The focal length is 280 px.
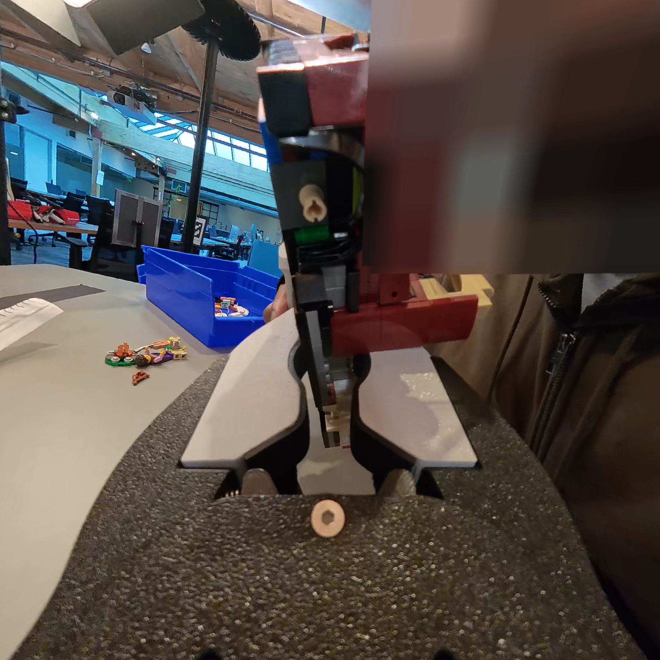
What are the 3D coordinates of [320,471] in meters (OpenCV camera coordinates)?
(-0.008, 0.119, 0.233)

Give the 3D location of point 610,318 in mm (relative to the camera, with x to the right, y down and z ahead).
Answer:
(181, -7, 179)

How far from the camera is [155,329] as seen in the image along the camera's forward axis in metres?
0.426

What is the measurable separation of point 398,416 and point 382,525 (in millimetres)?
28

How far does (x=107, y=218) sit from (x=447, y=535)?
2.390 meters

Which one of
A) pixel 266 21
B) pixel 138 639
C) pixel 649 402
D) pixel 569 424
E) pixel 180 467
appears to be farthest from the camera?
pixel 266 21

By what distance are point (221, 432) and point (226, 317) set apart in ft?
1.173

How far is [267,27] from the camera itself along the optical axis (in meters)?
3.122

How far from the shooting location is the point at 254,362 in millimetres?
91

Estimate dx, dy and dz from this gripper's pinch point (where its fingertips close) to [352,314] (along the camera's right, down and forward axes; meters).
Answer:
(0.008, 0.004, -0.055)

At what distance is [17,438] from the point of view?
0.190 metres

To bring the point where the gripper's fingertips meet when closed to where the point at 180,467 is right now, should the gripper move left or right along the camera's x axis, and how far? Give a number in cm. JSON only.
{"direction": "left", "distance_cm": 3.3}

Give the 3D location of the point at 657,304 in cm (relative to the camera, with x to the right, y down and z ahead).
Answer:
(18.9, -1.5, 16.0)

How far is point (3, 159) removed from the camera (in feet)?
1.753

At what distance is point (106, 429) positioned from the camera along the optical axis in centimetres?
21.6

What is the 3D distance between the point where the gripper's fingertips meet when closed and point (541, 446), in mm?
215

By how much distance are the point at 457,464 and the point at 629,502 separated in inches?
7.73

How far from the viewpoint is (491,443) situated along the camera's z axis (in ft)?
0.218

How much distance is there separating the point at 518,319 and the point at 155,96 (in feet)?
23.142

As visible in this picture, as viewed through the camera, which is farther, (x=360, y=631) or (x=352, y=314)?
(x=352, y=314)

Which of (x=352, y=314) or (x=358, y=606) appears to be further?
(x=352, y=314)

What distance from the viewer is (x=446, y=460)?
0.063m

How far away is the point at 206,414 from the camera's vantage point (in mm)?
74

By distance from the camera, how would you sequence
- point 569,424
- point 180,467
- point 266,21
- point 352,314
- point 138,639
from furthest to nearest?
point 266,21 → point 569,424 → point 352,314 → point 180,467 → point 138,639

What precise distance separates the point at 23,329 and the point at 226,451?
354 millimetres

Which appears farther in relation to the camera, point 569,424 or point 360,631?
point 569,424

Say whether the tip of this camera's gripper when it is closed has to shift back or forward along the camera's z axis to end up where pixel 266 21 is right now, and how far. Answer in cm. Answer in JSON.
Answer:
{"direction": "forward", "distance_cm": 254.4}
